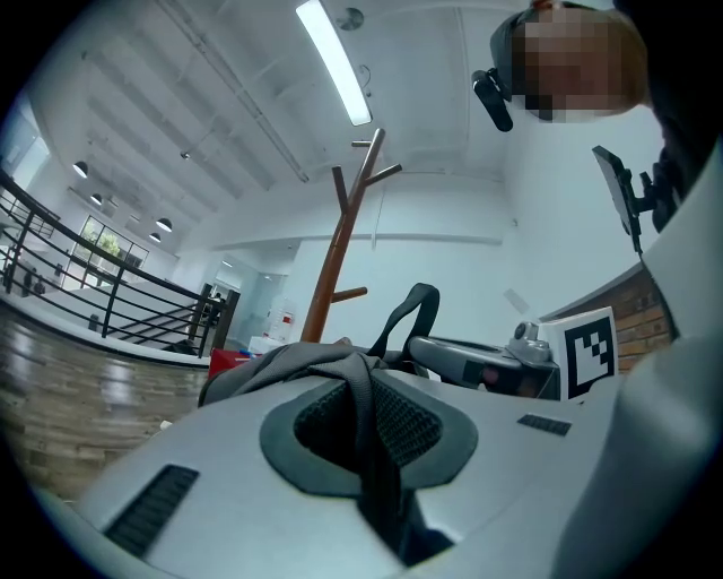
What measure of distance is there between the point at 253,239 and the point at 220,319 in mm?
1461

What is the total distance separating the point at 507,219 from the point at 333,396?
6.867 feet

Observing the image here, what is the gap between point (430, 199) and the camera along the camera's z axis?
171.4cm

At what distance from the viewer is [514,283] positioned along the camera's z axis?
118.4 centimetres

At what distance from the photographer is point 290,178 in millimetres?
2860

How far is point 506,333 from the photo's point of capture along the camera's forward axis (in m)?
1.10

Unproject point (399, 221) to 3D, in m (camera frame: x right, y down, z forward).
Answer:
(0.401, -0.719, 1.746)

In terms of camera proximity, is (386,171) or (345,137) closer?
(386,171)

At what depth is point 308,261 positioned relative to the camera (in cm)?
202.9

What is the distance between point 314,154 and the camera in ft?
7.42

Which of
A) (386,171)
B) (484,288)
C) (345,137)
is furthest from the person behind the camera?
(345,137)

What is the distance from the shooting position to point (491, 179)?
5.121 ft

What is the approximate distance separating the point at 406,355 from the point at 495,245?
1749 millimetres

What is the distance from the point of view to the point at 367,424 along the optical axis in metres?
0.09

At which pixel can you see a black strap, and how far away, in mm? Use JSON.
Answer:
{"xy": [367, 420], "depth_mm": 91}

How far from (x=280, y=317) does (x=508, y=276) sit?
214.8 cm

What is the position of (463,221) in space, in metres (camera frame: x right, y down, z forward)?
(1.018, -0.669, 1.501)

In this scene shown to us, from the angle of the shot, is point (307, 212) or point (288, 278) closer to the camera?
point (288, 278)
